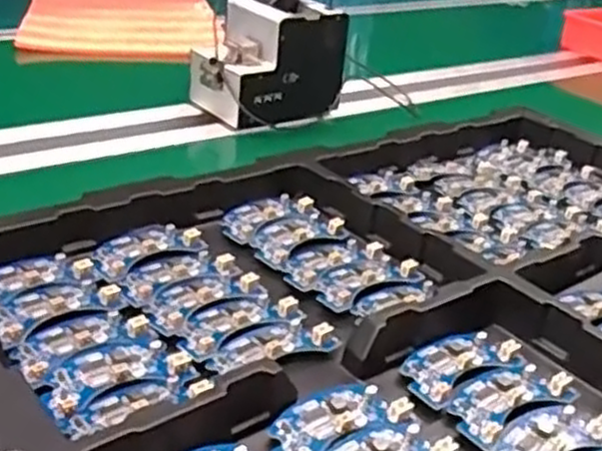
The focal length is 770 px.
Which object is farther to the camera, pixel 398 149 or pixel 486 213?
pixel 398 149

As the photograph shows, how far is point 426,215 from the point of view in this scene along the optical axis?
0.487 metres

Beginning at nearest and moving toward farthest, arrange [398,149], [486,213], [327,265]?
[327,265] < [486,213] < [398,149]

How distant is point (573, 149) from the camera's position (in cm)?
60.2

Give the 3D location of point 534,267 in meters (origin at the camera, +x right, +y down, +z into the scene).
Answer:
(0.124, 0.023, 0.409)

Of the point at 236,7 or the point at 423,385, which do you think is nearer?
the point at 423,385

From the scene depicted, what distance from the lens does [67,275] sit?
1.275 feet

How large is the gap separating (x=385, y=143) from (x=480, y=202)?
8.3cm

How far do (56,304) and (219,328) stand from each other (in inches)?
3.04

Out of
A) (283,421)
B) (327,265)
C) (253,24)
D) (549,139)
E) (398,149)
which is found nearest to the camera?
(283,421)

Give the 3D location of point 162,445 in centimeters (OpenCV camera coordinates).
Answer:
(-5.2, 8.2, 28.8)

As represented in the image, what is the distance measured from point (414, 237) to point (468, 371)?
10.4cm

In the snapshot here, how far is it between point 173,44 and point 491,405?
113.8 centimetres

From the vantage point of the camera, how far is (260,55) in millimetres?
994

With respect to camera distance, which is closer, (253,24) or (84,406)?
(84,406)

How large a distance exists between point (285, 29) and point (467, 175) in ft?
1.590

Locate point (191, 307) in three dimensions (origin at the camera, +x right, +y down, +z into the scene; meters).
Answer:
(-0.053, 0.040, 0.376)

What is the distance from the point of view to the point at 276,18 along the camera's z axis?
1000 mm

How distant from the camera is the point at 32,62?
1229 mm

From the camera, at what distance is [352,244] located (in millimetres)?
444

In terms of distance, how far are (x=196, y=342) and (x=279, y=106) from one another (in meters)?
0.682

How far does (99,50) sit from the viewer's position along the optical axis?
1290 millimetres

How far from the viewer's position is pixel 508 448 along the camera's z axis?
1.017ft
